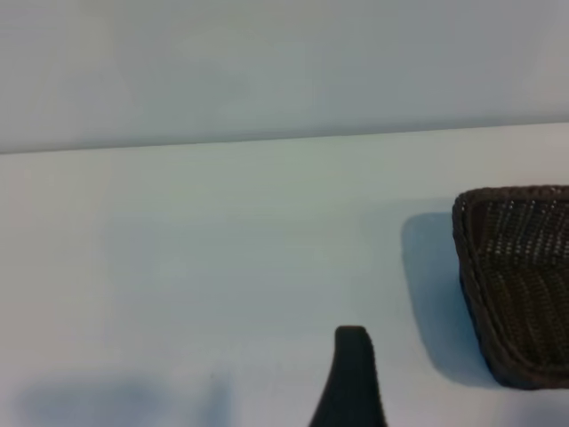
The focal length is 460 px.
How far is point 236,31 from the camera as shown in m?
0.48

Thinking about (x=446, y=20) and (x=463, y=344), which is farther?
(x=446, y=20)

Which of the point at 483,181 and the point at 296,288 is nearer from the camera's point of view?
the point at 296,288

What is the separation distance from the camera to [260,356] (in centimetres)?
38.3

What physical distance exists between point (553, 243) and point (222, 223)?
0.32 meters

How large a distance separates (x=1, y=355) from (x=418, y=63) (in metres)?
0.50

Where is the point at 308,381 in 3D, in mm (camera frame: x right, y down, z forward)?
(14, 145, 373)

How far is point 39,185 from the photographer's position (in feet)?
1.60

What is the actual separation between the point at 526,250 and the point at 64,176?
1.559 feet

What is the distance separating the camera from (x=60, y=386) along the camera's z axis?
364 mm

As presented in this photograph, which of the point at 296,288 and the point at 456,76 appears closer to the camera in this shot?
the point at 296,288

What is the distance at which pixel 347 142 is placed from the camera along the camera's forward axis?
1.764 feet

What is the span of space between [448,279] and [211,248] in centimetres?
22.7

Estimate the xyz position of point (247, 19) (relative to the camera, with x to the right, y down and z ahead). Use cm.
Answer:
(-4.4, -18.8, 47.4)

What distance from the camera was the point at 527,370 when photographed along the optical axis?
33.0cm

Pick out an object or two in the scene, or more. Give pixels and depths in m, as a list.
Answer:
- basket [510, 276]: 0.429 m

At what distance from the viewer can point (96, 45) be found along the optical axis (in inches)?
18.99

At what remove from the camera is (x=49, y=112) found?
1.770 ft
